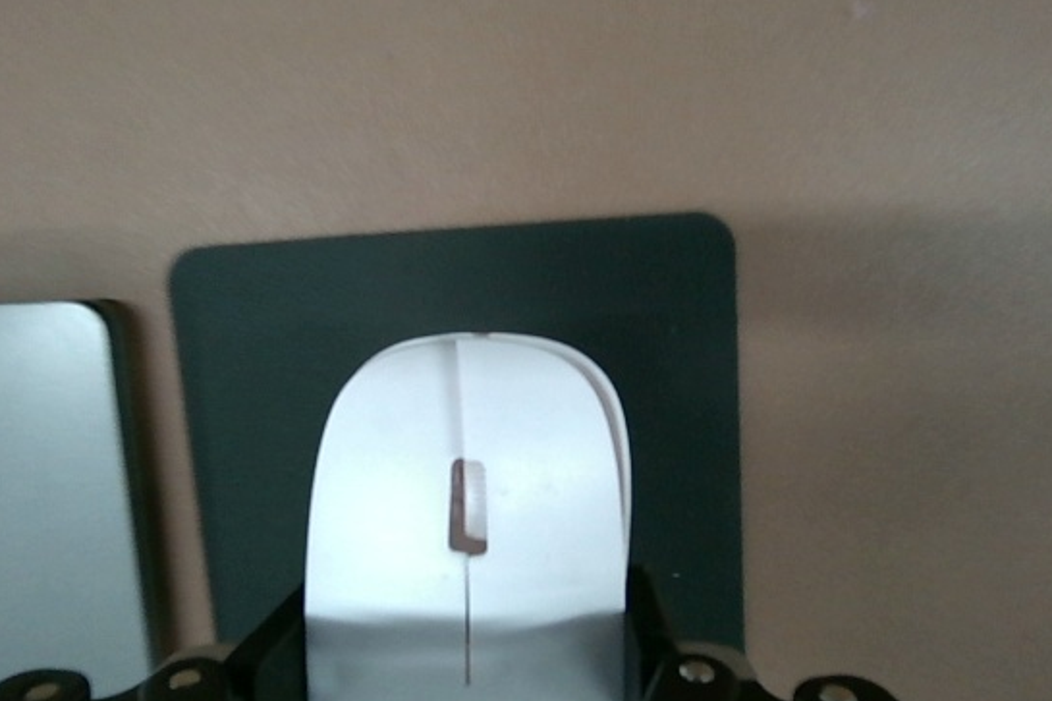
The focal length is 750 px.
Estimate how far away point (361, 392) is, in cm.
15.0
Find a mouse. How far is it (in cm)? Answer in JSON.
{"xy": [471, 495], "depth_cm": 14.4}
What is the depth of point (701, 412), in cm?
21.8
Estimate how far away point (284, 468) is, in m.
0.22
